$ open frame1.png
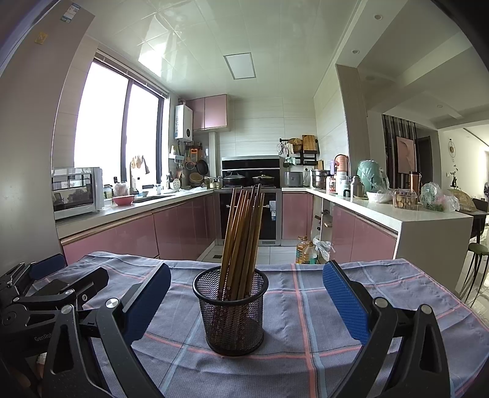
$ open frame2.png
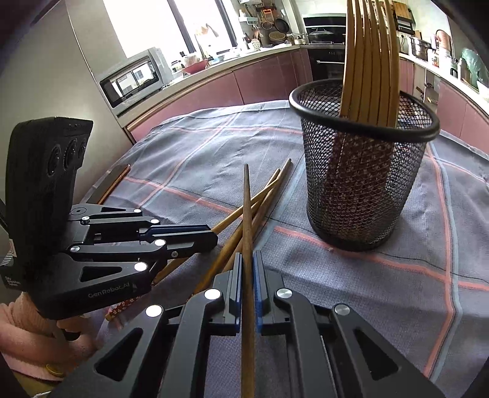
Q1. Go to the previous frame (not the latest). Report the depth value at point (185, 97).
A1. 2.50 m.

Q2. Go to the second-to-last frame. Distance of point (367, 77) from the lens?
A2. 1.57 m.

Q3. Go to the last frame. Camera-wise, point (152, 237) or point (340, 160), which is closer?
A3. Point (340, 160).

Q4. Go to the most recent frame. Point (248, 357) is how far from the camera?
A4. 0.07 m.

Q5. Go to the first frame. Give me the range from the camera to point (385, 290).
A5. 0.27 m.

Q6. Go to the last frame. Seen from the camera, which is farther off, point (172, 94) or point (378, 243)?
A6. Point (172, 94).

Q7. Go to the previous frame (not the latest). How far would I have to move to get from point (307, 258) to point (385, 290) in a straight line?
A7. 1.55 m.

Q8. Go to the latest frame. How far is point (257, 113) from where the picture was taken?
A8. 0.30 m.

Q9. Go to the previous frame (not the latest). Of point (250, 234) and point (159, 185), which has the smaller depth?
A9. Point (250, 234).

